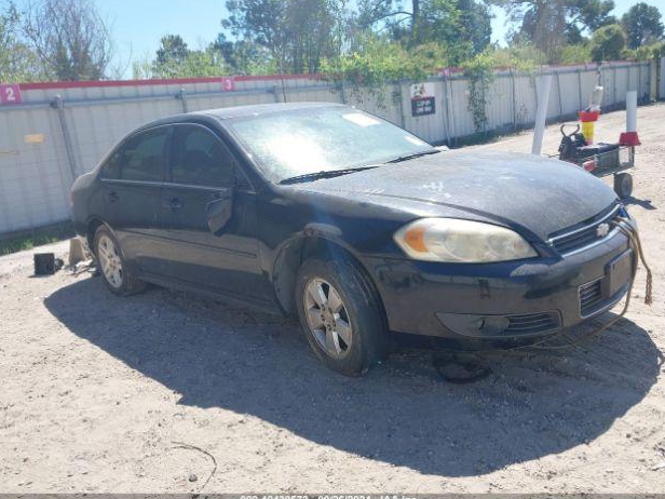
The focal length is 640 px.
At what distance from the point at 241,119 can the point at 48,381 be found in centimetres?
224

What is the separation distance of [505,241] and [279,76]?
11.7 meters

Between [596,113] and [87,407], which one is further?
[596,113]

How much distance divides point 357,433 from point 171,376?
1.51 meters

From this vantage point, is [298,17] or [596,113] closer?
[596,113]

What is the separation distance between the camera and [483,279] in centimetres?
309

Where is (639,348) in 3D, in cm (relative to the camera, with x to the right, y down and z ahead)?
(183, 59, 378)

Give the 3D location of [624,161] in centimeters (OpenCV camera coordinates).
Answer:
(367, -111, 797)

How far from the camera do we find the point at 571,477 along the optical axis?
8.77ft

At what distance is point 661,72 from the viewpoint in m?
31.9

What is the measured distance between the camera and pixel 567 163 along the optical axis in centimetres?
434

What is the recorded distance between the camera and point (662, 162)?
989cm

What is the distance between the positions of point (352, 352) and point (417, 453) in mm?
743

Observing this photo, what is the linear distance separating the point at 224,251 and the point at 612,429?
103 inches

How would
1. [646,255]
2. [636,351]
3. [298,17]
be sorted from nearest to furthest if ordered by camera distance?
[636,351] → [646,255] → [298,17]

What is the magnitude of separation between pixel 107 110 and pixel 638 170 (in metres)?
8.54

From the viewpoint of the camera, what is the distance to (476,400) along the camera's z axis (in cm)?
336

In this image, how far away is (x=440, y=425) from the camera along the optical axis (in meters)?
3.18

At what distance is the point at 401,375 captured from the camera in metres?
3.75

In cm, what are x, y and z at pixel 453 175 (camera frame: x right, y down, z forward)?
(73, -45, 383)

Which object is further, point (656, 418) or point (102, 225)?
point (102, 225)

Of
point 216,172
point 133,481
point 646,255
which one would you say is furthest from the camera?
point 646,255

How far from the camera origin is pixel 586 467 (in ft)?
8.98
